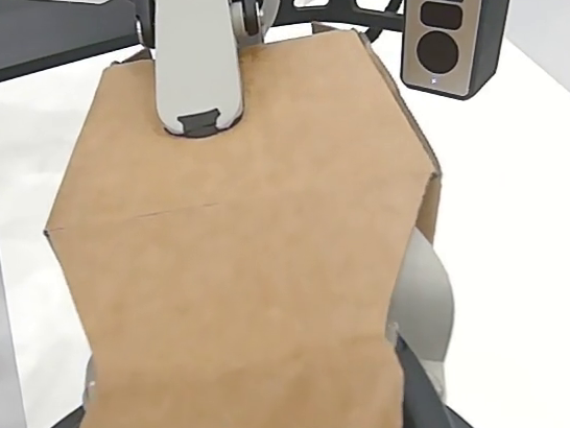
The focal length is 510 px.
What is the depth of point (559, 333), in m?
0.382
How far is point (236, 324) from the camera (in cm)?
8.7
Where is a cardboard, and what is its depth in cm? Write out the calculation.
Pixel: (229, 268)
Edges: (65, 276), (403, 254)
Span in the image = sqrt((403 - 65)^2 + (276 - 254)^2) = 339 px
Physical span ≈ 6.4 cm
Distance from the camera = focal length * physical span / span in the image = 510 * 6.4 / 339 = 9.6 cm
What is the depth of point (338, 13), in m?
0.254
